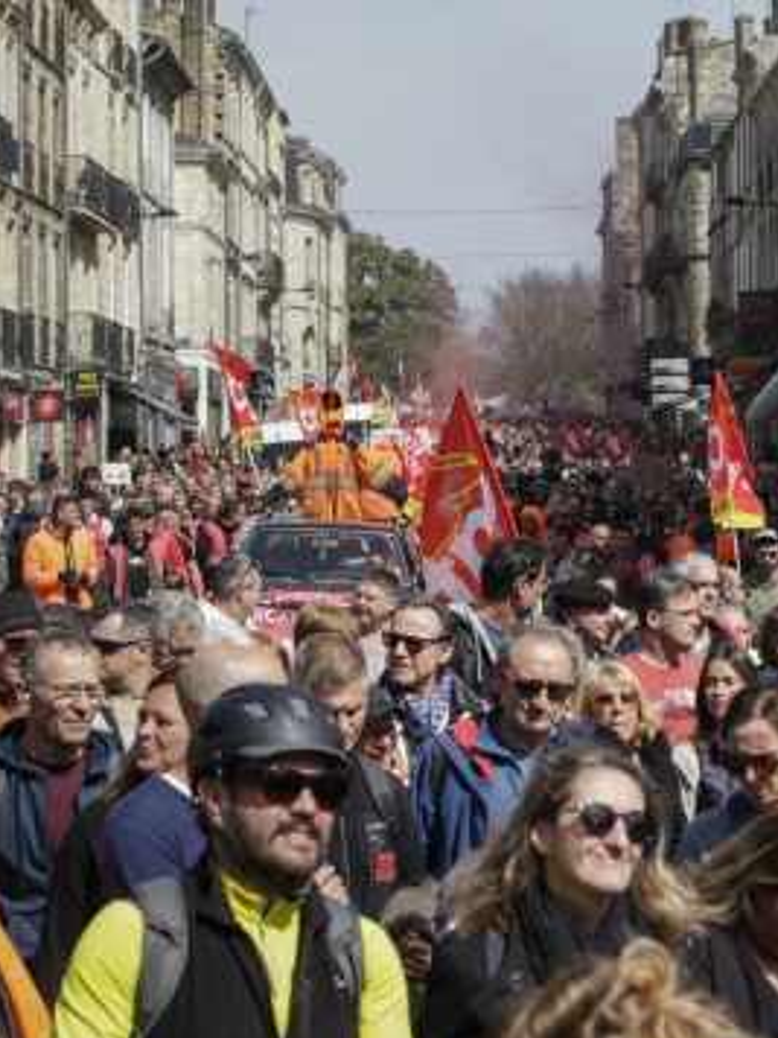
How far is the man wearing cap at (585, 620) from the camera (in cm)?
995.3
